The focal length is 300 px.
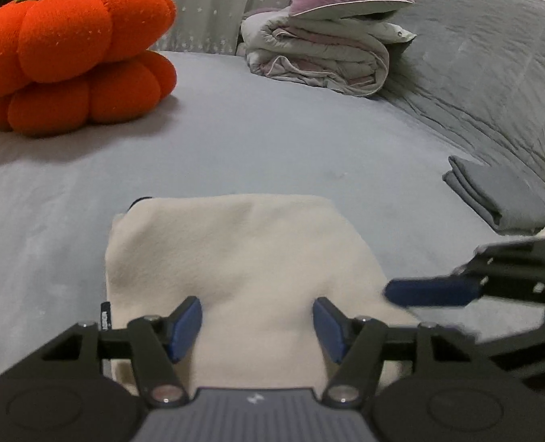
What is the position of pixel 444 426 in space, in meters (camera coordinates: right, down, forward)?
(0.036, 0.041, 0.043)

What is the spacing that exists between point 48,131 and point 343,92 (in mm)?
912

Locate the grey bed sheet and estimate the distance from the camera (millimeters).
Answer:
(37, 209), 213 millimeters

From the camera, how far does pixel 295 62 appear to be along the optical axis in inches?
36.36

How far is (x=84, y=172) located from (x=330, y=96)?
2.468ft

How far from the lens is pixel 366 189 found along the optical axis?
0.38 meters

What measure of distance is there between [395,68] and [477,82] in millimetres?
385

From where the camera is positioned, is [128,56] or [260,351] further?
[128,56]

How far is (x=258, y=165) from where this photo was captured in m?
0.36

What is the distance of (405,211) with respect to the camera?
0.36 meters

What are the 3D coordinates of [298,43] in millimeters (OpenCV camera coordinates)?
(92, -591, 878)

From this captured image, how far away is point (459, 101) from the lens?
0.77 metres

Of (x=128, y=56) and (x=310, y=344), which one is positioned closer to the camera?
(x=310, y=344)

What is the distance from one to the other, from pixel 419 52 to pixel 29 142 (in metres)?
1.22

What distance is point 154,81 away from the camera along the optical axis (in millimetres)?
420

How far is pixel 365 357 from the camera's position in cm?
7.4

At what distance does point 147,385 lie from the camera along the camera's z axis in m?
0.06

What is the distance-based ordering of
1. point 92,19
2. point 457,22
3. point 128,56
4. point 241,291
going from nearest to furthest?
point 241,291 → point 92,19 → point 128,56 → point 457,22
